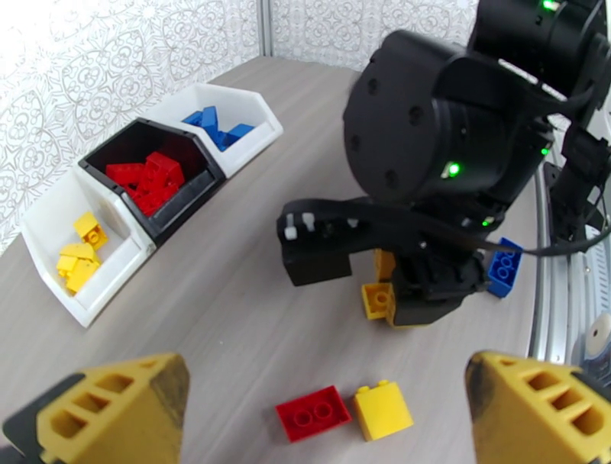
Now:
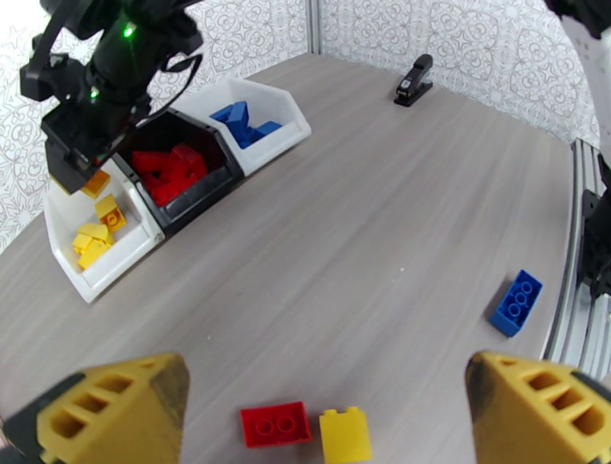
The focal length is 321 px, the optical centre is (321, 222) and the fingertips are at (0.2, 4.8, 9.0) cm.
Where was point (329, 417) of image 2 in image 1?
[364, 394]
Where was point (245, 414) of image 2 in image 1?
[281, 409]
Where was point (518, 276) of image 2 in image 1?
[500, 243]
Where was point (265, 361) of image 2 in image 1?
[284, 354]
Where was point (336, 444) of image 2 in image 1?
[377, 418]
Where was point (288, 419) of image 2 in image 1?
[324, 405]
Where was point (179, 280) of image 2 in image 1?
[176, 289]
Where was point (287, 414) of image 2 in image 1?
[322, 400]
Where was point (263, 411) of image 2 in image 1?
[298, 403]
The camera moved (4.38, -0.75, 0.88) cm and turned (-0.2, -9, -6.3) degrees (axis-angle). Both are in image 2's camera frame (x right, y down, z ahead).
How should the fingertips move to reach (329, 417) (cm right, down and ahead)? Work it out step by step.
In image 1: (364, 394)
Lens distortion: small
Corrected for the turn = (364, 394) rotated by (0.2, 9, 6.3) degrees = (397, 404)
Parallax in x = 397 - 329 = 68 px
Pixels from centre = 397 - 321 = 76 px
Depth = (focal length * move right - pixels from centre * move ahead) / parallax = (321 * 4.38 - 76 * 0.88) / 68 = (1405.98 - 66.88) / 68 = 1339.1 / 68 = 19.7 cm
Right of the camera: about 0.6 cm
Down from the camera: about 14.2 cm
From the fingertips = (right, down, depth) - fingertips = (0.6, 14.2, 19.7) - (0.2, 4.8, 9.0) = (0.4, 9.4, 10.7) cm
Between the fingers? no
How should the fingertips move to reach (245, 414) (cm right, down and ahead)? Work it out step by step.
In image 1: (281, 409)
Lens distortion: too large to triangulate
Depth by eye: about 19.9 cm
Right of the camera: about -5.7 cm
Down from the camera: about 14.3 cm
From the fingertips = (right, down, depth) - fingertips = (-5.7, 14.3, 19.9) - (0.2, 4.8, 9.0) = (-5.9, 9.5, 10.9) cm
Between the fingers? no
